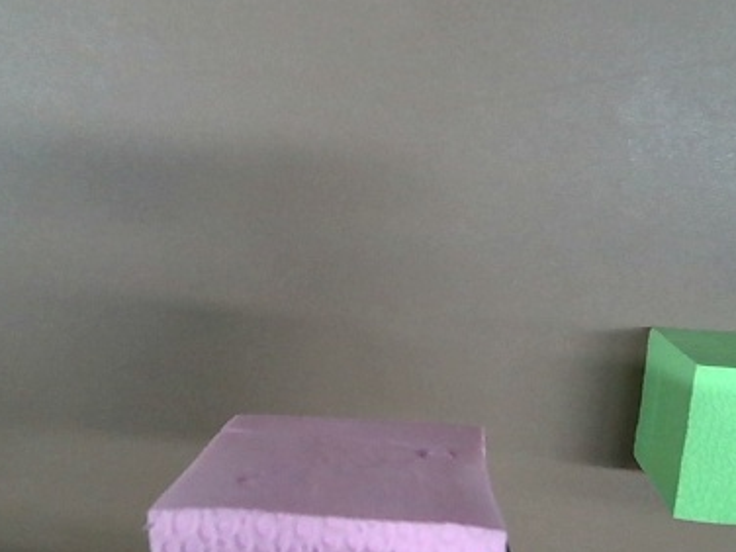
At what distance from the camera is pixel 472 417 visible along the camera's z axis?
0.342 meters

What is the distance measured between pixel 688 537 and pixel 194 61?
1.006 feet

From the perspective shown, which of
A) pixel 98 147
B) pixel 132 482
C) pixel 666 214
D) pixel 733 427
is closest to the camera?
pixel 733 427

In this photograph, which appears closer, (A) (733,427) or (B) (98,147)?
(A) (733,427)

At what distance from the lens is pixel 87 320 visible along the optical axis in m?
0.356

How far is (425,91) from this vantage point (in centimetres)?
32.1

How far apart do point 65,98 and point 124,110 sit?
28mm

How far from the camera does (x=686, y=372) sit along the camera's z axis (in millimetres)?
281

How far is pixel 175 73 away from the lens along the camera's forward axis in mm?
332

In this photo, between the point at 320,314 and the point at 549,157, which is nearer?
the point at 549,157

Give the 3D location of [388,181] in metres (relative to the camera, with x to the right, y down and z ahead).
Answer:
(0.009, -0.041, 0.329)

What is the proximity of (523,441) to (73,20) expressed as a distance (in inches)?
10.79

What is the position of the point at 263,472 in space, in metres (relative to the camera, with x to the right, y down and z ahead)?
(-0.020, 0.037, 0.143)

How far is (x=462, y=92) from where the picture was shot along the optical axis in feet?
1.049

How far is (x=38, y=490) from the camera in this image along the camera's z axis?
373 millimetres

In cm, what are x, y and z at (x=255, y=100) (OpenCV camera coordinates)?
(-4.9, -7.6, 33.0)

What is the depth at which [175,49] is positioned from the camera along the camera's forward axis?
1.085 ft

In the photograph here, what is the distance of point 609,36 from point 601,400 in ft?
0.514

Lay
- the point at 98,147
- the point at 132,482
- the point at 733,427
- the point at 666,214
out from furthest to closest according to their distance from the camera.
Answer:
the point at 132,482 > the point at 98,147 > the point at 666,214 > the point at 733,427

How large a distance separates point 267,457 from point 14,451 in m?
0.270

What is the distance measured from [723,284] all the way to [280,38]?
217mm

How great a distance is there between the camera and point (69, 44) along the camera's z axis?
33.6 cm
